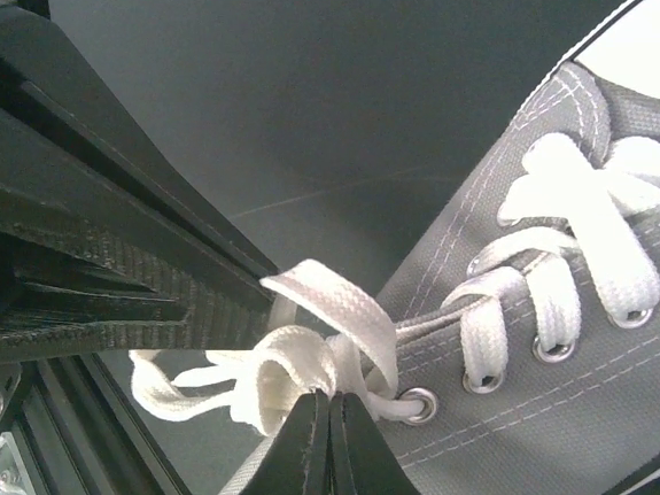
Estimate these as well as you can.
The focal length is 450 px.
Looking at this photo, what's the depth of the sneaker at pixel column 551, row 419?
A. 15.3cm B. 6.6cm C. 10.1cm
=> C. 10.1cm
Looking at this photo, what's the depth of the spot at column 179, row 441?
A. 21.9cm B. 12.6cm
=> A. 21.9cm
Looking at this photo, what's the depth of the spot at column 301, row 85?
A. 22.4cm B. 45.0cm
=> A. 22.4cm
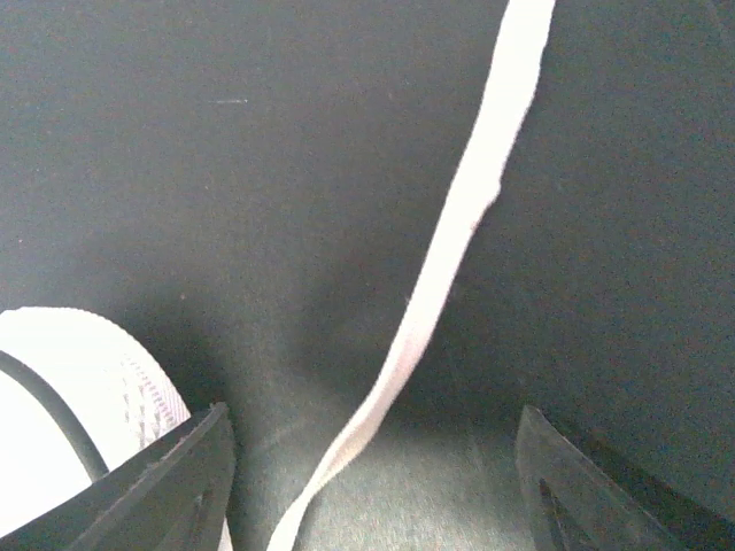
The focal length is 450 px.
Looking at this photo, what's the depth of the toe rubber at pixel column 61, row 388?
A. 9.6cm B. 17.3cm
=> A. 9.6cm
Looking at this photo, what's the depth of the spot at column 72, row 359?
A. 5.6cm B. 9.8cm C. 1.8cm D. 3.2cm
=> B. 9.8cm
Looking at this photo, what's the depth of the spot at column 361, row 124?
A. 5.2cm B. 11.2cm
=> B. 11.2cm
